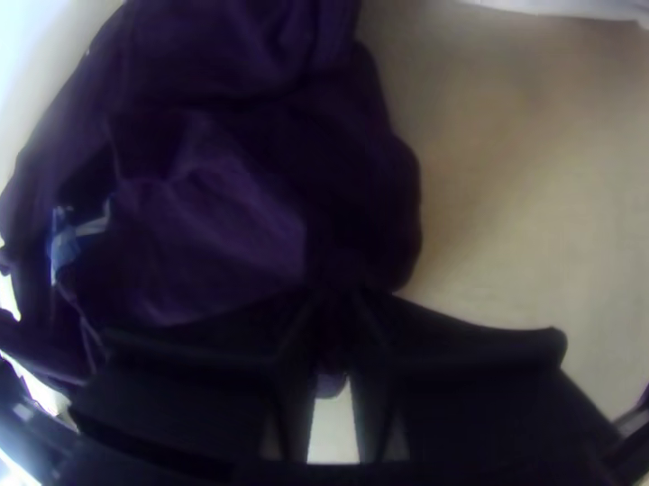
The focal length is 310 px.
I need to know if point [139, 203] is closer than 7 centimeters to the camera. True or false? False.
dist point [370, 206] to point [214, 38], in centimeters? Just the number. 9.4
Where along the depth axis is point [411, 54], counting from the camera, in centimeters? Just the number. 11.9
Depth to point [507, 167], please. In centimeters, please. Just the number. 11.3
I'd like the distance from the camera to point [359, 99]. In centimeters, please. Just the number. 11.2
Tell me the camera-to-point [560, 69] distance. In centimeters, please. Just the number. 9.7
